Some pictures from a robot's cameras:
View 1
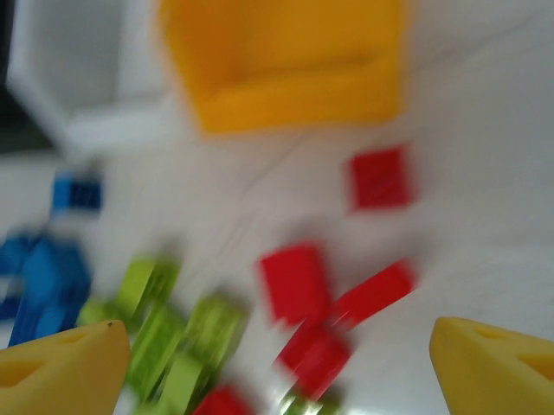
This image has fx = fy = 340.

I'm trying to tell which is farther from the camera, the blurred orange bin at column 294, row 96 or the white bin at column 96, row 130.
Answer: The white bin.
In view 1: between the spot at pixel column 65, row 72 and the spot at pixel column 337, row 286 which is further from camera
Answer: The spot at pixel column 65, row 72.
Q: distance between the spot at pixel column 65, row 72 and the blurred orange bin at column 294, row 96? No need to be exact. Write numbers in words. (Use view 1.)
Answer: Eighteen centimetres.
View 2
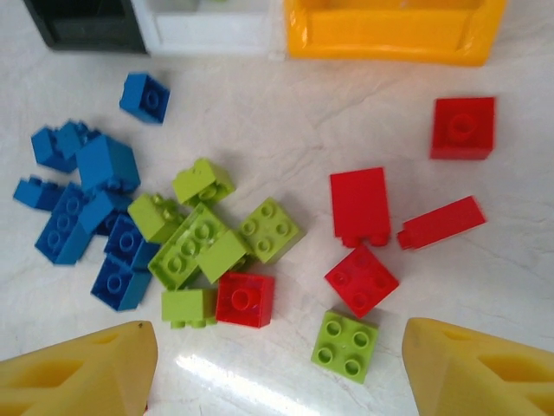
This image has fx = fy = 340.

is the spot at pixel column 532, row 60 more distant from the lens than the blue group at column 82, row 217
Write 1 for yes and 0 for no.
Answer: 0
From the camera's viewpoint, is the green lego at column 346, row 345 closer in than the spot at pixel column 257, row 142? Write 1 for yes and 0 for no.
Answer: 1
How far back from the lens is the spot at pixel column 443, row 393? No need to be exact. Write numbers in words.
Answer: Seven centimetres.
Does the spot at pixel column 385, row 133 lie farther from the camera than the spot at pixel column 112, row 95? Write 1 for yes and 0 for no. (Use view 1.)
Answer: 0
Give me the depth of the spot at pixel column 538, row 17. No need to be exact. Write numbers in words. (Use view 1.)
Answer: Eighteen centimetres.
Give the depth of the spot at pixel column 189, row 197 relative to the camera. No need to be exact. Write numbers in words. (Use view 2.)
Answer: Twenty-three centimetres.
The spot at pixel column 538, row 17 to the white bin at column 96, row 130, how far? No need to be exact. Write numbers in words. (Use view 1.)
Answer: Twenty-eight centimetres.
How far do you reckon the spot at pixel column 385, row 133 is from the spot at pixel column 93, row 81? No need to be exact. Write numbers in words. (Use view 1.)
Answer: Twenty-three centimetres.
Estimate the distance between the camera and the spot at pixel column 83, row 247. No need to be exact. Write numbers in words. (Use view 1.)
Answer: Twenty-nine centimetres.
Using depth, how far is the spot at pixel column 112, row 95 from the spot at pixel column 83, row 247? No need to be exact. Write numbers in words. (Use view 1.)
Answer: Thirteen centimetres.
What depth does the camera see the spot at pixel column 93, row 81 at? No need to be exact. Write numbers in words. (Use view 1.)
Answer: Twenty-seven centimetres.
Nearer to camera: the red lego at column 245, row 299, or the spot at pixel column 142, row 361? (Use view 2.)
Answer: The spot at pixel column 142, row 361.
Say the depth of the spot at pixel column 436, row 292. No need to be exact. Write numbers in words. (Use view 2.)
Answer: Twenty centimetres.
